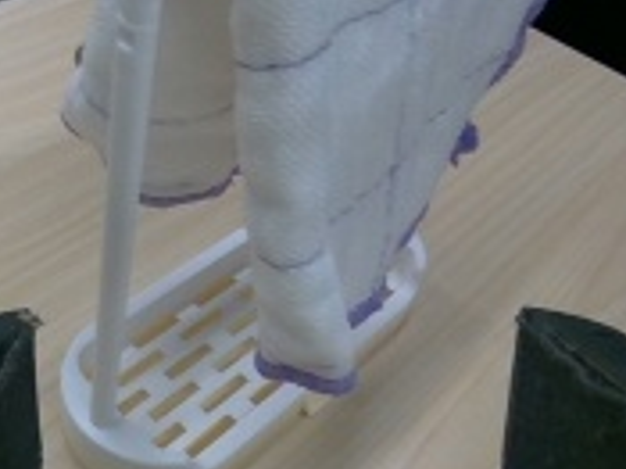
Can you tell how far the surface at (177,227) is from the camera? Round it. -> 34 centimeters.
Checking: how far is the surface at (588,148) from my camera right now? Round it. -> 45 centimeters.
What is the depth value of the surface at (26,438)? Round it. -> 9 centimeters.
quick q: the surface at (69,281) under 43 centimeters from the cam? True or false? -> True.
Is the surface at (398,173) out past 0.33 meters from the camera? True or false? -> False.
